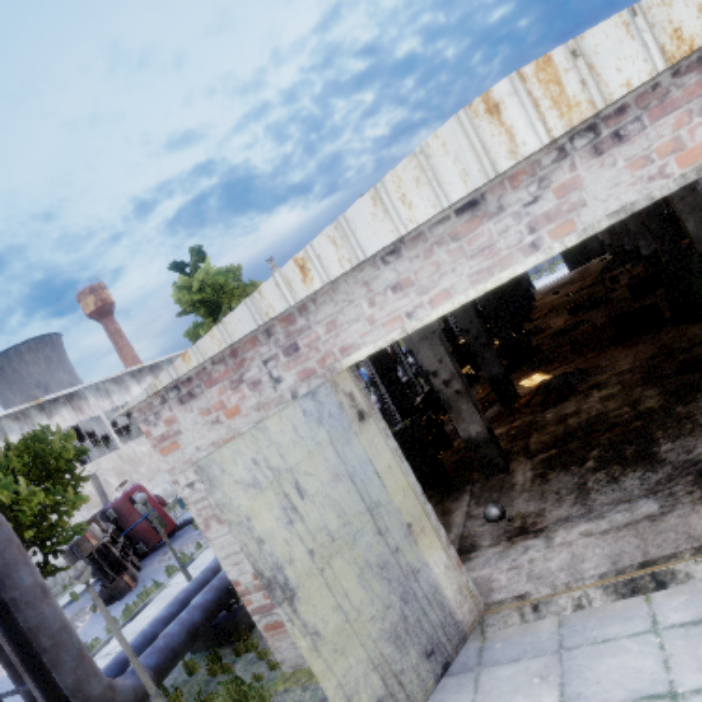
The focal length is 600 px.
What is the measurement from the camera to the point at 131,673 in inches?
345

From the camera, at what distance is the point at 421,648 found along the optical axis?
6.92 metres

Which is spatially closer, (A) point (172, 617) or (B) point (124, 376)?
(A) point (172, 617)

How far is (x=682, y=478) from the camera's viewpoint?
926 cm

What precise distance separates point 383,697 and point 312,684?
2.64 metres

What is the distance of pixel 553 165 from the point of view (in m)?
6.94

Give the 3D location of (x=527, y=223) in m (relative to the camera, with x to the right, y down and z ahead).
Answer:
(1.86, -1.33, 7.09)

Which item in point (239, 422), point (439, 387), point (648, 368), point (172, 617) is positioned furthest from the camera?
point (648, 368)

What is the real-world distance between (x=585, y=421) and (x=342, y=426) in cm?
847

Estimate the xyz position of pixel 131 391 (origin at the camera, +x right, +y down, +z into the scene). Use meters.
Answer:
(-15.63, 2.87, 40.82)

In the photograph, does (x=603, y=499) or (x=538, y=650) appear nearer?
(x=538, y=650)

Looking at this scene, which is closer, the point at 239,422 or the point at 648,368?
the point at 239,422

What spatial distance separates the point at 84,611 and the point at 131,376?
22.6 metres

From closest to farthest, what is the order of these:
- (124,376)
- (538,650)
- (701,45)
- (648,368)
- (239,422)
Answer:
(701,45) → (538,650) → (239,422) → (648,368) → (124,376)

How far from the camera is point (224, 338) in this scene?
8.08 m

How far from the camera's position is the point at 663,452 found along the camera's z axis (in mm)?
10447

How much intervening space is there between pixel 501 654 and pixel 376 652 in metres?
1.75

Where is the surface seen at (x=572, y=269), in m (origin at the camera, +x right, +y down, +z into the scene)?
(17.43, -6.08, 52.43)

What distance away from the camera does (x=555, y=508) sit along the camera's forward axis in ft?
33.7

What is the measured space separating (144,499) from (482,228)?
10883 mm

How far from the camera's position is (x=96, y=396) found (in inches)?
1478

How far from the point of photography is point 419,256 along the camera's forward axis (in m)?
7.46

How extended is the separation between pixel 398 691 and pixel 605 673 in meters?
2.16
